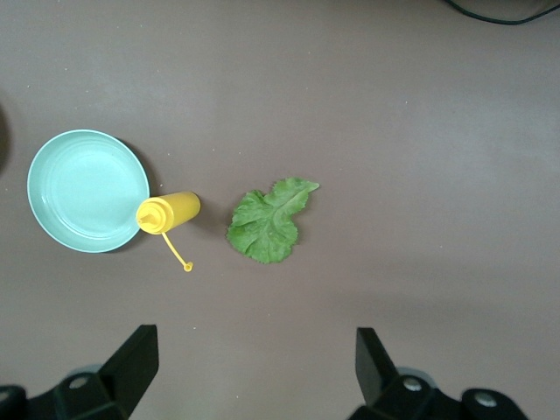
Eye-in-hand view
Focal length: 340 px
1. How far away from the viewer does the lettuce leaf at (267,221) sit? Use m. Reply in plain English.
The lettuce leaf at (267,221) has a depth from the camera of 0.554 m.
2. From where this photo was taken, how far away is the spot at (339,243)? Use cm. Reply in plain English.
The camera is separated from the spot at (339,243) by 56.8 cm.
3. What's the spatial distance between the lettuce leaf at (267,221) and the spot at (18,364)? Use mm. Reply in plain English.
The distance separating the lettuce leaf at (267,221) and the spot at (18,364) is roughly 531 mm.
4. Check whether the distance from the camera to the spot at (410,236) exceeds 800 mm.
no
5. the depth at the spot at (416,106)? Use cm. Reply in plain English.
Along the camera's viewing axis, the spot at (416,106) is 53.3 cm out.
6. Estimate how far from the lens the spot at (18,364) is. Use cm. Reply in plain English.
Measured from the camera, the spot at (18,364) is 61.4 cm away.
